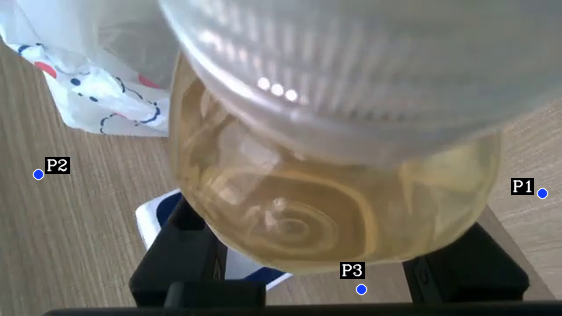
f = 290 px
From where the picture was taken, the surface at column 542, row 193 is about thirty-one centimetres away.
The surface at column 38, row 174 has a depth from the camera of twenty-three centimetres.
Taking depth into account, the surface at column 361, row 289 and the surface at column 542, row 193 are twenty-two centimetres apart.
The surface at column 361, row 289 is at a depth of twenty-seven centimetres.
